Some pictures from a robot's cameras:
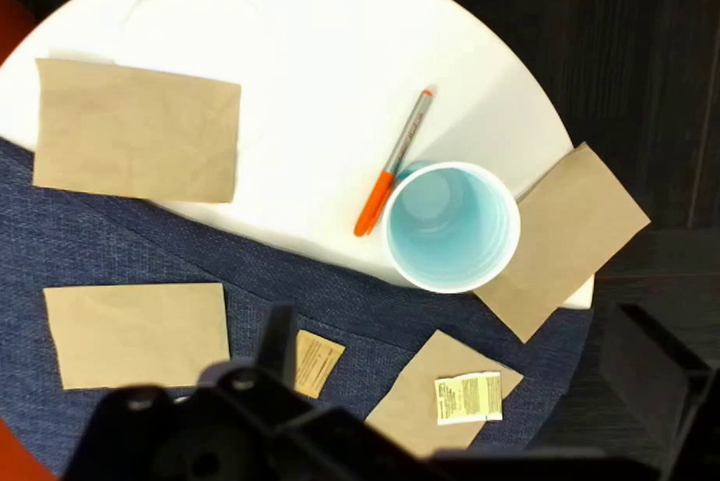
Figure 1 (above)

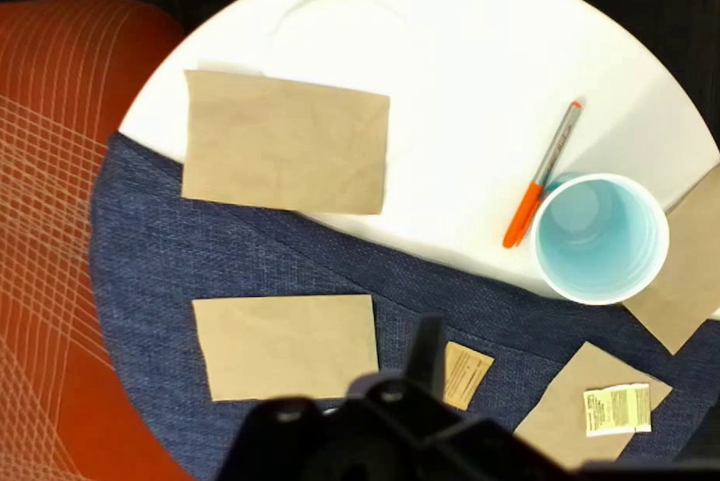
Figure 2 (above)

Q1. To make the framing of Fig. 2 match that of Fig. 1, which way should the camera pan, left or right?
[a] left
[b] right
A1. b

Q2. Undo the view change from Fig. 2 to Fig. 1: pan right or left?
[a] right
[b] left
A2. b

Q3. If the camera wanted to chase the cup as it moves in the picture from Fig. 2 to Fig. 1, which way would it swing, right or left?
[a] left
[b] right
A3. a

